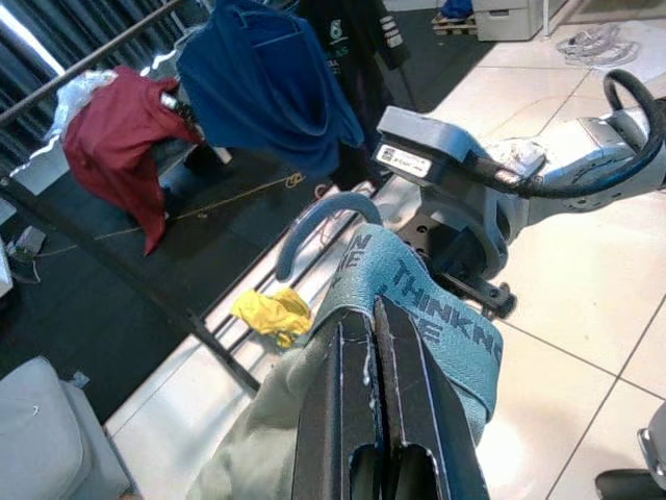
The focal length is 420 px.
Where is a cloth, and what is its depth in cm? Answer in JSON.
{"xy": [260, 83], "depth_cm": 101.6}
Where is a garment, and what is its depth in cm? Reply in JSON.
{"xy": [355, 30], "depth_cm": 97.9}
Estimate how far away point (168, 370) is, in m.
1.23
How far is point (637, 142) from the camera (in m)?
0.28
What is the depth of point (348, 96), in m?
1.08
